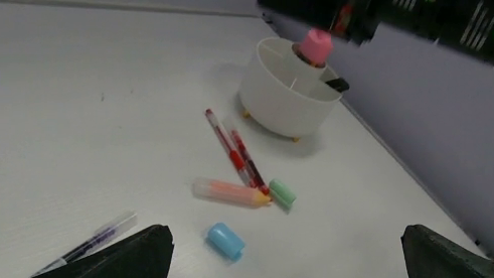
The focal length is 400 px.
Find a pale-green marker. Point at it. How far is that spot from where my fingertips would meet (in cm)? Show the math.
Where the fingertips would meet: pixel (286, 232), depth ≈ 14.9 cm
Pale-green marker: pixel (282, 192), depth ≈ 52.3 cm
Forward = object depth − fingertip depth = 52.3 − 14.9 = 37.4 cm
Right of the fingertips ≈ -2.0 cm
Down from the fingertips ≈ -1.1 cm
Straight-line distance = √(forward² + right² + down²) = √(37.4² + (-2.0)² + (-1.1)²) = 37.5 cm
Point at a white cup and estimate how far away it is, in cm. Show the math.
Pixel: (279, 103)
Edges: (248, 65), (326, 117)
Apparent size = √((326 − 248)² + (117 − 65)²) = 94 px
Actual size ≈ 13.9 cm
Depth = focal length × actual size ÷ apparent size = 400 × 13.9 ÷ 94 = 59.1 cm
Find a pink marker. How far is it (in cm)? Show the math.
Pixel: (316, 45)
Edges: (290, 50), (325, 69)
Apparent size = √((325 − 290)² + (69 − 50)²) = 40 px
Actual size ≈ 6.0 cm
Depth = focal length × actual size ÷ apparent size = 400 × 6.0 ÷ 40 = 60.0 cm
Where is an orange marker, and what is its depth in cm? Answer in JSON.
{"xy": [228, 191], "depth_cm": 48.4}
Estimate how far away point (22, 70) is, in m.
0.46
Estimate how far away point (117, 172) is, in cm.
43.6
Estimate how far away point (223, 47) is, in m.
0.72
